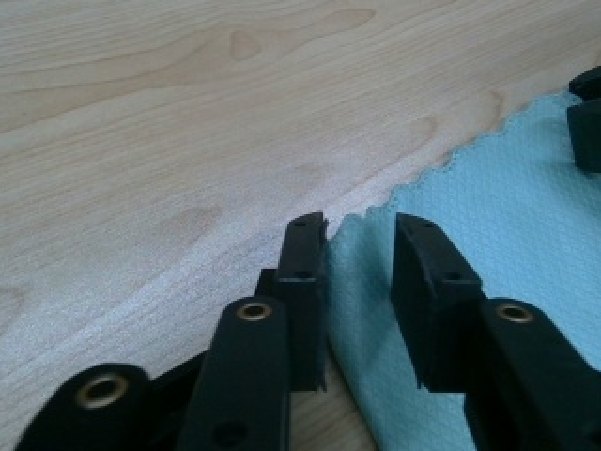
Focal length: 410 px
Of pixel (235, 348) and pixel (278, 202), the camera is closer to pixel (235, 348).
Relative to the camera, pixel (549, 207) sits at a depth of 12 centimeters.
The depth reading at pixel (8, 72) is 13 centimeters.
